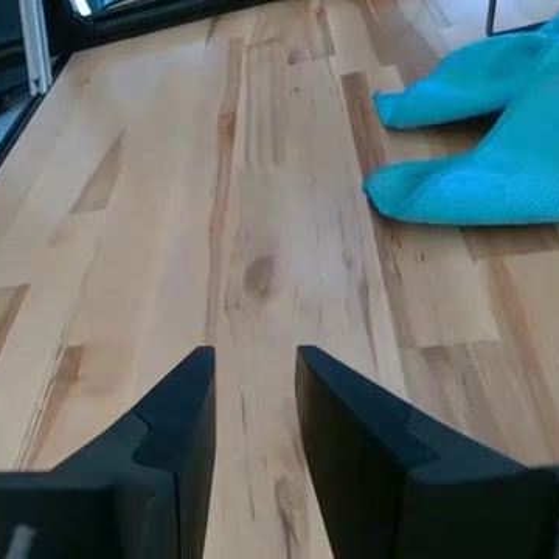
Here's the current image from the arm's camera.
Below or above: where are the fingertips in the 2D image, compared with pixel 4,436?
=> above
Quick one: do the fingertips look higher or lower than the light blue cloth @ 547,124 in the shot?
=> lower
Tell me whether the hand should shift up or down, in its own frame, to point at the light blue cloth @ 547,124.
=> up
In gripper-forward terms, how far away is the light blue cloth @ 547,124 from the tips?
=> 18.6 centimetres
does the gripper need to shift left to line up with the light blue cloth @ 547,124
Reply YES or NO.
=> NO
